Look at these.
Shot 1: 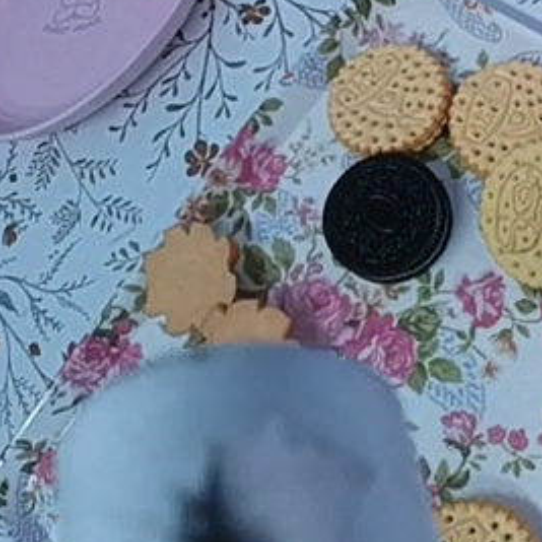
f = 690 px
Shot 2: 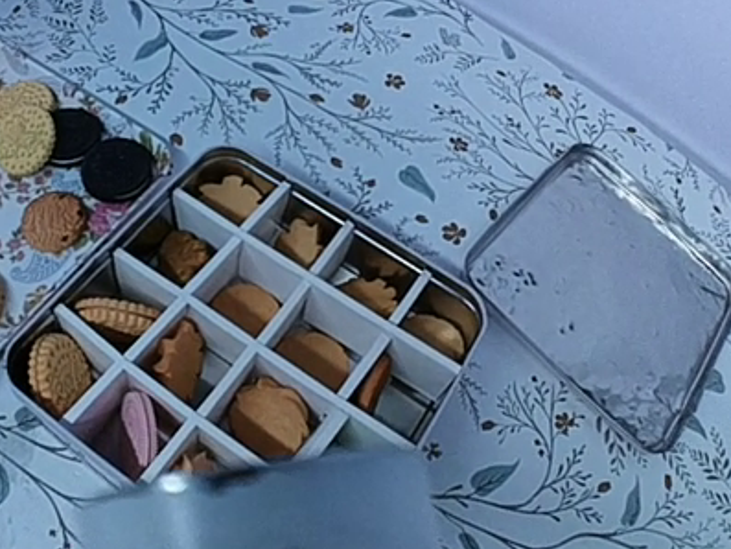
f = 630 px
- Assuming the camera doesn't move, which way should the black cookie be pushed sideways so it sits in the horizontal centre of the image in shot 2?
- Right.
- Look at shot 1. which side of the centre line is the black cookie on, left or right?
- Right.
